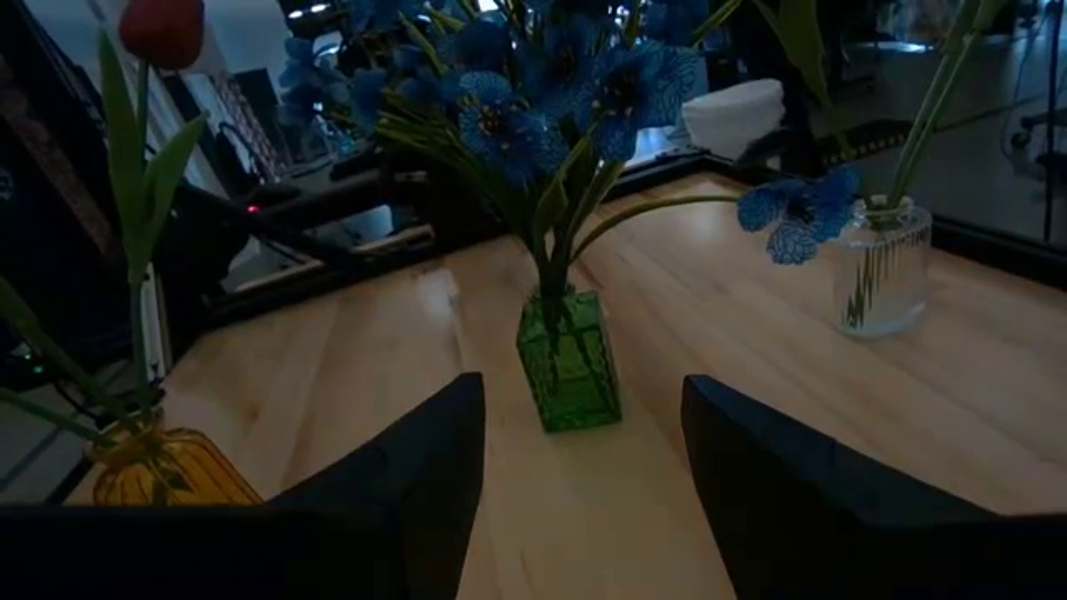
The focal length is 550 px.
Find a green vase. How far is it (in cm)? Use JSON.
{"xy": [569, 364], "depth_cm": 32.4}
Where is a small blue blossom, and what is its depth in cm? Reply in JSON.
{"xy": [797, 202], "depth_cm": 17.6}
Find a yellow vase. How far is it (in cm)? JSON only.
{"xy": [169, 469], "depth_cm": 26.1}
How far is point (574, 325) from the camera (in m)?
0.317
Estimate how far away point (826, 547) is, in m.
0.063
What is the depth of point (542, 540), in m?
0.278
